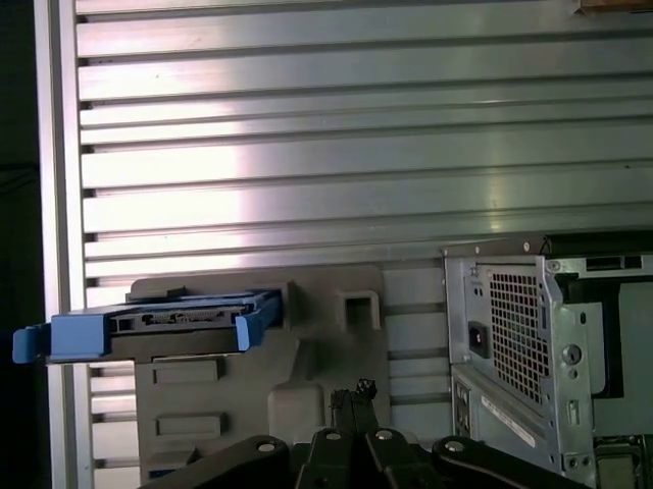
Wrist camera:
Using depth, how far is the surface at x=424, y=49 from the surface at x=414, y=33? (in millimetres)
17mm
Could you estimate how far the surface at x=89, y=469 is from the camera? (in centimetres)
35cm
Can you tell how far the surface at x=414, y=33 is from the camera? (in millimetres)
361mm
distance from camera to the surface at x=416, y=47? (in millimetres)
361mm
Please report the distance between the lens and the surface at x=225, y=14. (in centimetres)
36cm
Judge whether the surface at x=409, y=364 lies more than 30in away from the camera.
No
